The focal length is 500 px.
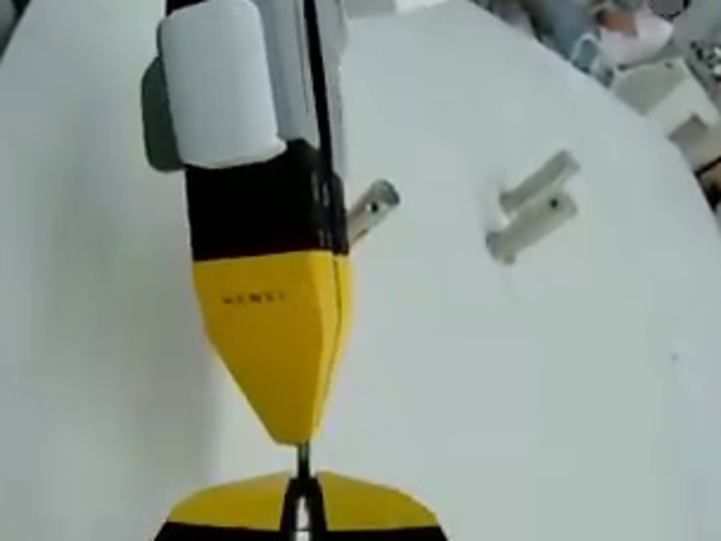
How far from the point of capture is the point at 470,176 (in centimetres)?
36.5

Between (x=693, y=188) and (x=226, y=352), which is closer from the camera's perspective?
(x=226, y=352)

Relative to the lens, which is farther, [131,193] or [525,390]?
[525,390]

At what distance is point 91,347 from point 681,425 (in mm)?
491

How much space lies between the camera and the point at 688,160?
3.23 m

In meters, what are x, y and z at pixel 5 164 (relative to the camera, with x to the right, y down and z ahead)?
(-0.154, -0.046, 0.177)

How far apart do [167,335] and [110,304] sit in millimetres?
26

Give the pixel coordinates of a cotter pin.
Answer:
(297, 478)

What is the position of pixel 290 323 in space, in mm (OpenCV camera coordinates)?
(-13, 10, 97)

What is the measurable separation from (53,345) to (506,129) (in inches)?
16.02

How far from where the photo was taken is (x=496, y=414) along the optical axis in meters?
0.27

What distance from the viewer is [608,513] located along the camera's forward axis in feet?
0.94

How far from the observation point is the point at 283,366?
10.1cm

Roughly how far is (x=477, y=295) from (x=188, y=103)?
0.25m

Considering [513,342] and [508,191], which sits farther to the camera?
[508,191]

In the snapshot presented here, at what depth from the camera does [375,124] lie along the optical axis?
33.0 centimetres

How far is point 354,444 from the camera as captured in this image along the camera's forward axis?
0.21m

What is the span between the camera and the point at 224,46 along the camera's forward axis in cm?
7.9
